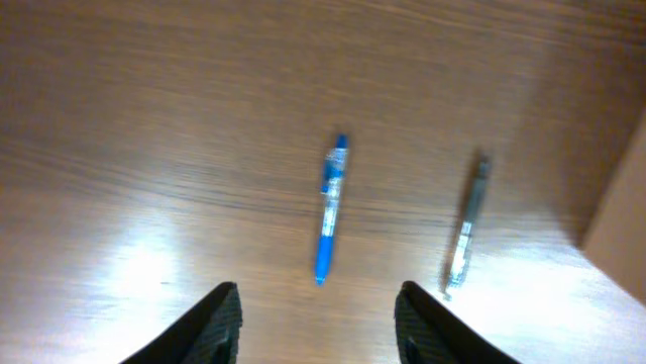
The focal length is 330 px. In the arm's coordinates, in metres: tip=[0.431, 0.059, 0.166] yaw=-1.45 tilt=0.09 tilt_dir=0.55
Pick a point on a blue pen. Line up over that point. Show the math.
Blue pen: at (337, 156)
Spot straight below the gripper: (330, 142)
Error right in the picture ≈ 0.006 m
Error up in the picture ≈ -0.010 m
Picture right, in the arm's axes = (cos(yaw), sin(yaw)) = (cos(-1.45), sin(-1.45)) = (0.121, -0.993)
Picture up, in the arm's axes = (-sin(yaw), cos(yaw)) = (0.993, 0.121)
Move = error right · picture right + error up · picture up = 0.006 · (0.121, -0.993) + (-0.010) · (0.993, 0.121) = (-0.009, -0.007) m
Target = tip + move = (0.431, 0.059) + (-0.009, -0.007) = (0.422, 0.052) m
Length of the move = √((-0.009)² + (-0.007)²) = 0.011 m
Lined up to begin with (within 0.02 m)? 0.011 < 0.02, so yes
